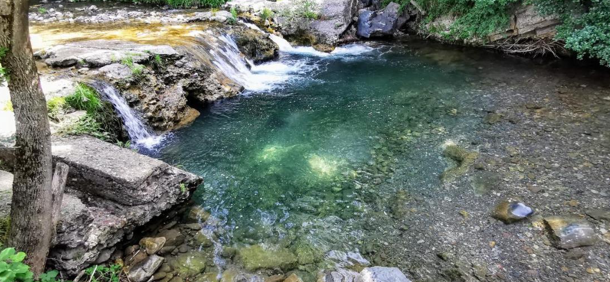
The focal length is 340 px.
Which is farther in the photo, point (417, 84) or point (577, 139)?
point (417, 84)

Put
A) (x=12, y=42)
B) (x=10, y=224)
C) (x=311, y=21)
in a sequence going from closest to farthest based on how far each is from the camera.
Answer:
(x=12, y=42)
(x=10, y=224)
(x=311, y=21)

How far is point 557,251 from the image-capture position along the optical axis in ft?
12.1

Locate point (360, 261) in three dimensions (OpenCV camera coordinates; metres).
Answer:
(0.64, 1.37, 3.85)

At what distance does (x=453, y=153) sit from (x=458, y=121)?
120 cm

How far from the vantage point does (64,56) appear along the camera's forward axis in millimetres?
6846

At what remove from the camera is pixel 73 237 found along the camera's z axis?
3356mm

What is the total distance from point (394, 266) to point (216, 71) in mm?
6492

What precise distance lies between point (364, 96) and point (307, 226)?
4355 millimetres

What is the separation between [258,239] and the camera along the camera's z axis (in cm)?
419

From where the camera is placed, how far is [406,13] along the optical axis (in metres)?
12.3

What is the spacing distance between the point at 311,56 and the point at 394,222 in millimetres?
7732

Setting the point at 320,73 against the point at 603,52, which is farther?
the point at 320,73

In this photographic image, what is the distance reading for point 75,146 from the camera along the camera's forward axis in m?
4.36

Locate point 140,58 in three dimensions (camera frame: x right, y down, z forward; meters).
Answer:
(-3.45, -1.74, 7.16)

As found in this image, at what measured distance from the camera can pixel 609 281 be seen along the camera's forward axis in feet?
10.9

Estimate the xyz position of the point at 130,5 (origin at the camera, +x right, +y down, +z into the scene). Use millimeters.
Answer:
(-7759, -6063, 15145)

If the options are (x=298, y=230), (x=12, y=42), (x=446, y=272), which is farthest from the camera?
(x=298, y=230)

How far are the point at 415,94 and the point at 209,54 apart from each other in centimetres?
521

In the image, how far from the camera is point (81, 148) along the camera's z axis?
432 cm

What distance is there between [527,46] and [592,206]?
21.1 feet

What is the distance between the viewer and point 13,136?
438 centimetres
